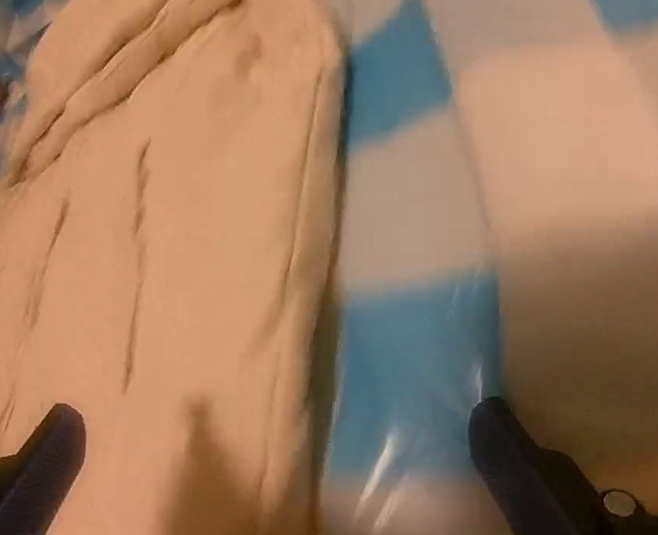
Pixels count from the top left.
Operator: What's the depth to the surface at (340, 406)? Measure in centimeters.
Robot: It's 14.9 cm away.
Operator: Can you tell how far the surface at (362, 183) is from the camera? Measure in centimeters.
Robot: 16.6 cm, roughly.
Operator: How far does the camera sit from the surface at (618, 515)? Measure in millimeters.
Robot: I'd estimate 67 mm.
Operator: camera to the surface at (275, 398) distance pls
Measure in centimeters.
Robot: That's 14.1 cm.
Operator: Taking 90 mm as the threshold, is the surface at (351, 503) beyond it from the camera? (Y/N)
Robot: Y.
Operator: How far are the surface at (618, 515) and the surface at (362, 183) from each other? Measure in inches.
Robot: ~5.2 in
